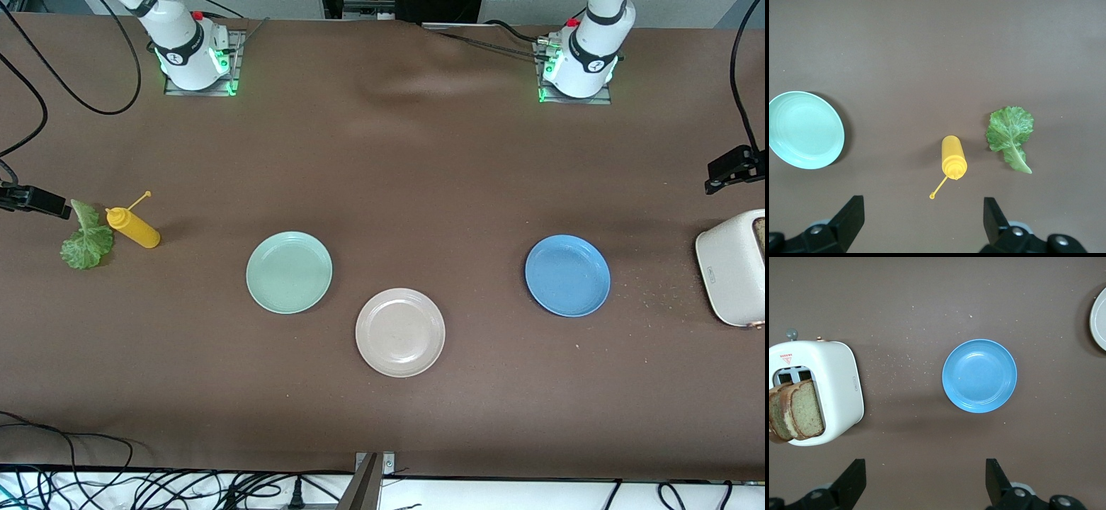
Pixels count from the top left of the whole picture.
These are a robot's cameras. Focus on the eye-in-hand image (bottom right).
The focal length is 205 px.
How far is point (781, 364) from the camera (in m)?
0.402
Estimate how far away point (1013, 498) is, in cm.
9.9
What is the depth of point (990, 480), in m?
0.137
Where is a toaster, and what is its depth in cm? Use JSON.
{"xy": [832, 383], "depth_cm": 42.5}
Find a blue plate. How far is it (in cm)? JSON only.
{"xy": [979, 375], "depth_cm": 55.8}
